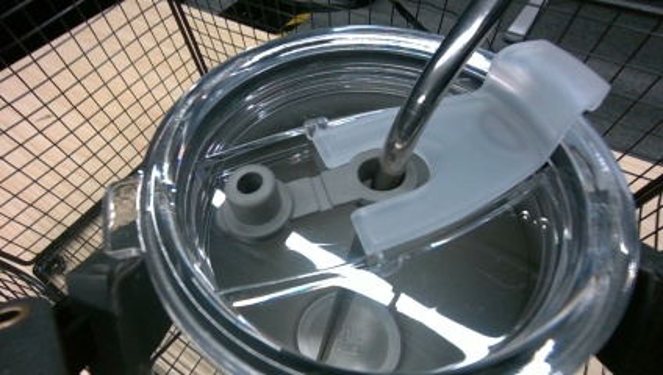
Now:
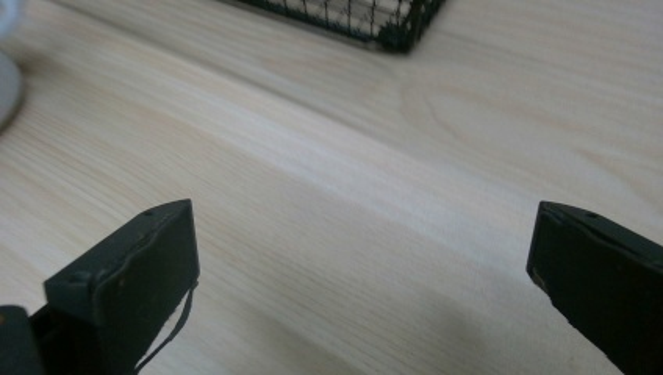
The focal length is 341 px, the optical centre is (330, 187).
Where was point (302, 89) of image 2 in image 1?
out of view
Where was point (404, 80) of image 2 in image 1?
out of view
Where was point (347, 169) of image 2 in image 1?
out of view
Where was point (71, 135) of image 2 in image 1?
out of view
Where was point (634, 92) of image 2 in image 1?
out of view
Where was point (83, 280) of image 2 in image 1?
on the gripper
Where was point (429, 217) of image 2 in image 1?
out of view
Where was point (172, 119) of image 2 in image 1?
out of view
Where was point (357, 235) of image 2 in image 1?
out of view
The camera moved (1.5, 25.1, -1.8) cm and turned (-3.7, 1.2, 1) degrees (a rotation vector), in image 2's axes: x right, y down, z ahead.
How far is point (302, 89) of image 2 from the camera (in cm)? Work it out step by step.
Same point in image 1: out of view, so can't triangulate
Estimated depth ~ 17.2 cm
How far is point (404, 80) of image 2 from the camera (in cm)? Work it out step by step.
Same point in image 1: out of view, so can't triangulate
Estimated depth ~ 17.3 cm
